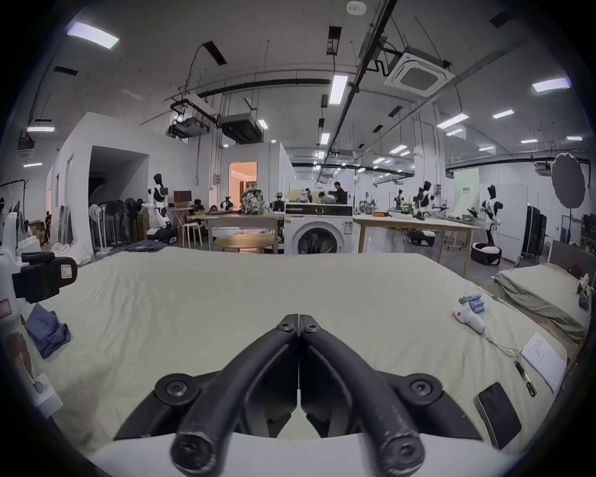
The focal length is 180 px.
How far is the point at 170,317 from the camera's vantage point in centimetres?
37.2

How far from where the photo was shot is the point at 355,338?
36.0cm

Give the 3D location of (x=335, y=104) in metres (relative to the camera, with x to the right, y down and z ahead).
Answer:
(0.941, -3.356, 3.515)

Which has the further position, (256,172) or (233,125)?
(256,172)

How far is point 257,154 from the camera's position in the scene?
5.937 meters

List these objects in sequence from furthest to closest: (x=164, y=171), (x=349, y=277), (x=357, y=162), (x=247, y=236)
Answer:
(x=357, y=162) → (x=164, y=171) → (x=247, y=236) → (x=349, y=277)

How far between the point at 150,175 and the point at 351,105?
779.4 cm

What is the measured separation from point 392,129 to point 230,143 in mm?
6658

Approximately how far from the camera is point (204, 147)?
517.9 centimetres

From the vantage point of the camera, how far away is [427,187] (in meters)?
3.339

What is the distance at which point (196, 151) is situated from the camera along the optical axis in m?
5.166

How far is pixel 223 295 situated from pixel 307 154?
9087mm

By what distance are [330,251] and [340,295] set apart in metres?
1.009

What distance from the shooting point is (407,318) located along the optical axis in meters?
0.403

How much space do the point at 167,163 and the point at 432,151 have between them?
903.5 centimetres

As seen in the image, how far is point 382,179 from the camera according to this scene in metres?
7.476

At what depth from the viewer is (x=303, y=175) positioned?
832.6 centimetres

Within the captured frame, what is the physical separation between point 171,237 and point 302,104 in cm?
707.8

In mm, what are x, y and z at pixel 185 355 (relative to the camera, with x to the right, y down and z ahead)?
(-238, 246, 269)

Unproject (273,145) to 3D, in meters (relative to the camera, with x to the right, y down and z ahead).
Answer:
(-0.924, -3.439, 5.903)

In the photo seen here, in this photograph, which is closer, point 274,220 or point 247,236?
point 274,220

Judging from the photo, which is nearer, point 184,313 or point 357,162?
point 184,313

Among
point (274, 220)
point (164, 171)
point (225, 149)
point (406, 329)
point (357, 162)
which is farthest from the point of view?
point (357, 162)
